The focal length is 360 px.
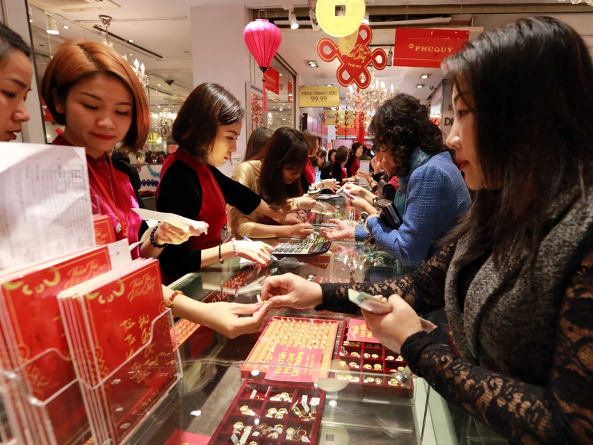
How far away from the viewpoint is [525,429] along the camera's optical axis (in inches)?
26.7

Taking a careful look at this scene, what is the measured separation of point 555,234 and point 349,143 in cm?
1762

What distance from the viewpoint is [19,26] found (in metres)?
1.41

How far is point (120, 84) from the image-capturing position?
1.19m

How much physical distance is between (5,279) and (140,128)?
0.96 meters

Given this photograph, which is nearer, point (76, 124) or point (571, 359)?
point (571, 359)

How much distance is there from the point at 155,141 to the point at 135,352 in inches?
507

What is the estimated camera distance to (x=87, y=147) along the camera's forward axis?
49.6 inches

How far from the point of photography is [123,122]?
1262mm

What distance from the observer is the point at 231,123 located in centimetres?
200

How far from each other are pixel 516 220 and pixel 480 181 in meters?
0.18

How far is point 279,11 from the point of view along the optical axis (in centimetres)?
593

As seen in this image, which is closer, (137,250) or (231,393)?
(231,393)

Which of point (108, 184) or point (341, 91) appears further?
point (341, 91)

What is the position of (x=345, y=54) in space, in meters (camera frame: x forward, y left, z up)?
(4.66, -0.62, 2.15)

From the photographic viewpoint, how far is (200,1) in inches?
218

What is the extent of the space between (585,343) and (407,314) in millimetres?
353

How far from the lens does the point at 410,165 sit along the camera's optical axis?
2.05 metres

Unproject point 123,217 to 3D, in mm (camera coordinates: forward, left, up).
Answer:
(1400, 674, 18)

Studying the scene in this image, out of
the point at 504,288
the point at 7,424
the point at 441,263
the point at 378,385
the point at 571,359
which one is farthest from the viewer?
the point at 441,263

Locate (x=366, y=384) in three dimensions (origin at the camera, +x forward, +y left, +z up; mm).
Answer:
(1061, -204, -472)

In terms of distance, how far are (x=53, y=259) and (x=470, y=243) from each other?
991 millimetres

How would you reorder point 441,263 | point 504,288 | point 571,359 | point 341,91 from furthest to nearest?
point 341,91
point 441,263
point 504,288
point 571,359
